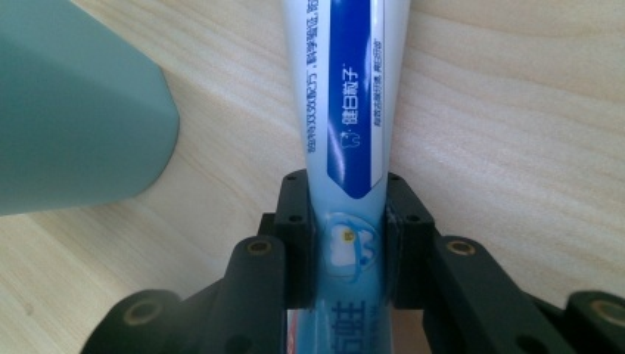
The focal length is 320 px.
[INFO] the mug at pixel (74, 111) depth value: 3.7 inches
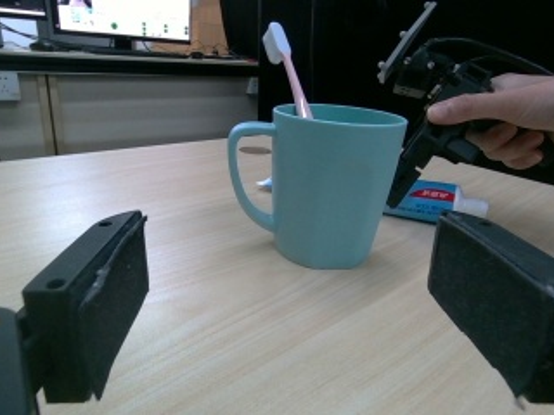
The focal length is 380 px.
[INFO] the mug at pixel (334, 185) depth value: 9.1 inches
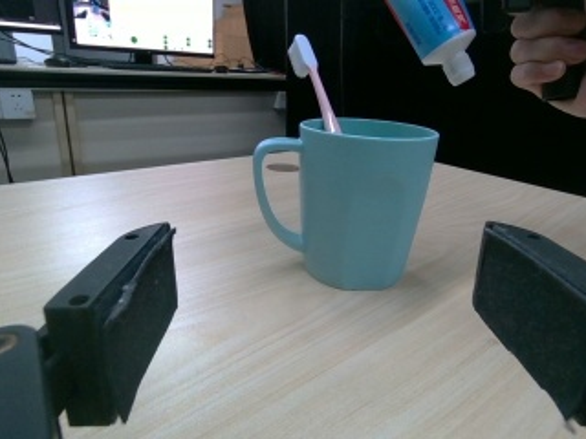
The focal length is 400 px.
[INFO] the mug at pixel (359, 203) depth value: 9.2 inches
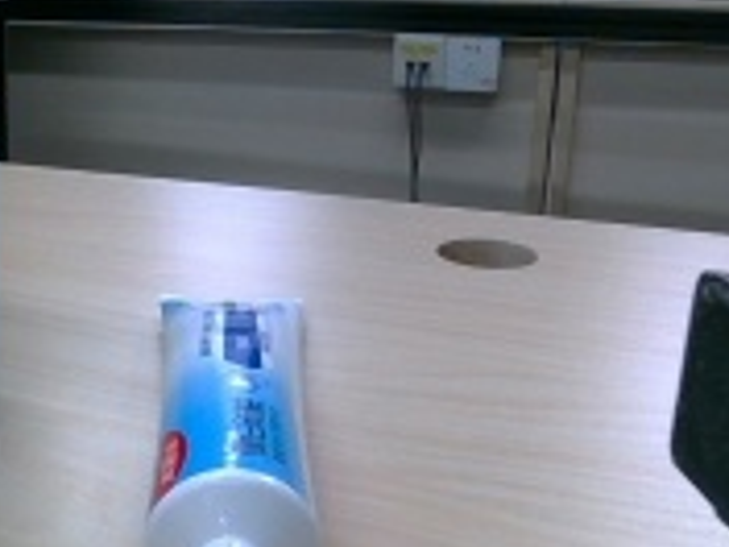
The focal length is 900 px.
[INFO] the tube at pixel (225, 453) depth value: 7.6 inches
